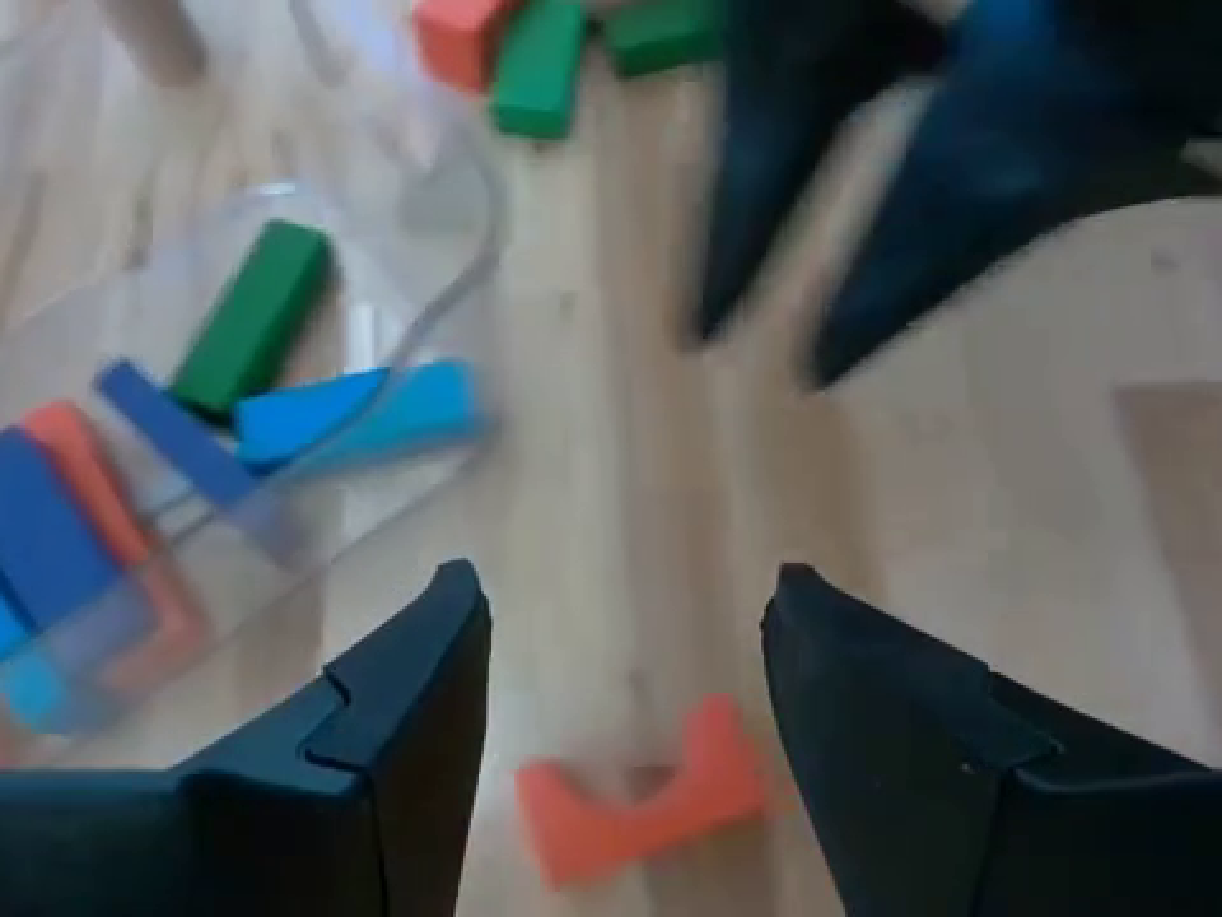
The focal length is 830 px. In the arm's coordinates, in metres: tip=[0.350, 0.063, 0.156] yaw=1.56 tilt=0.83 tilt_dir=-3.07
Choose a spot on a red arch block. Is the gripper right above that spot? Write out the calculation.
Red arch block: at (594, 836)
Going straight down, the gripper lands at: (631, 760)
Gap right in the image ≈ -0.010 m
Gap up in the image ≈ -0.021 m
Image right, in the arm's axes = (cos(yaw), sin(yaw)) = (cos(1.56), sin(1.56)) = (0.011, 1.000)
Image up, in the arm's axes = (-sin(yaw), cos(yaw)) = (-1.000, 0.011)
Move = gap right × image right + gap up × image up = -0.010 × (0.011, 1.000) + (-0.021) × (-1.000, 0.011) = (0.021, -0.010) m
Goal = tip + move = (0.350, 0.063) + (0.021, -0.010) = (0.371, 0.053) m
Distance to move = √(0.021² + (-0.010)²) = 0.023 m
Lined up (within 0.02 m)? 0.023 ≥ 0.02, so no
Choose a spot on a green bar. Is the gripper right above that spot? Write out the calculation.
Green bar: at (230, 368)
Going straight down, the gripper lands at: (631, 760)
Gap right in the image ≈ -0.126 m
Gap up in the image ≈ 0.121 m
Image right, in the arm's axes = (cos(yaw), sin(yaw)) = (cos(1.56), sin(1.56)) = (0.011, 1.000)
Image up, in the arm's axes = (-sin(yaw), cos(yaw)) = (-1.000, 0.011)
Move = gap right × image right + gap up × image up = -0.126 × (0.011, 1.000) + 0.121 × (-1.000, 0.011) = (-0.122, -0.125) m
Goal = tip + move = (0.350, 0.063) + (-0.122, -0.125) = (0.228, -0.062) m
Distance to move = √((-0.122)² + (-0.125)²) = 0.175 m
Lined up (within 0.02 m)? 0.175 ≥ 0.02, so no
